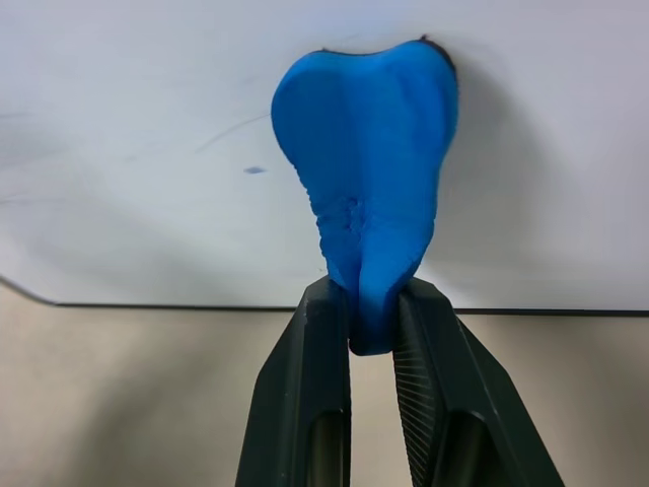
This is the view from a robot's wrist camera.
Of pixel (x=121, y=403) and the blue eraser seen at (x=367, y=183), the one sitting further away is pixel (x=121, y=403).
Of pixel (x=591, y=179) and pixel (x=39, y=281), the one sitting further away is pixel (x=39, y=281).
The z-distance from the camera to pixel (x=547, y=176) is 9.1 centimeters.
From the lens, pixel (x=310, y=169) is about 7.9 centimeters away.
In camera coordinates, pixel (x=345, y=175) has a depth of 7.8 centimeters.
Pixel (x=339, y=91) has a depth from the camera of 7.2 centimeters.
